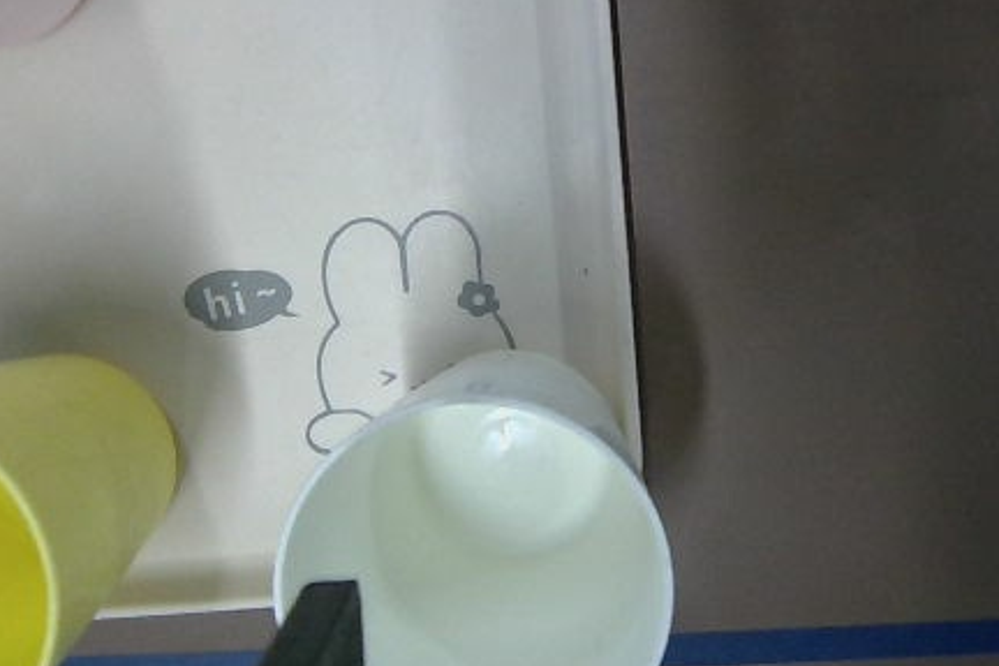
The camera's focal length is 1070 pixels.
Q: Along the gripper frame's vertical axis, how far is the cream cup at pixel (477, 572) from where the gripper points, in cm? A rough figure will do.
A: Down by 5 cm
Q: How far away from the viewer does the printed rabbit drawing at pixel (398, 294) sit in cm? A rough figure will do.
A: About 29 cm
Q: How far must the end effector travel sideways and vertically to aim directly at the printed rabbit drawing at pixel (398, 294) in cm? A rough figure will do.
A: Left by 7 cm and up by 2 cm
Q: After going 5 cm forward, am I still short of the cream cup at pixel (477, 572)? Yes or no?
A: Yes
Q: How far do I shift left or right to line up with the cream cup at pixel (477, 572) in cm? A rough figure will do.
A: Left by 5 cm
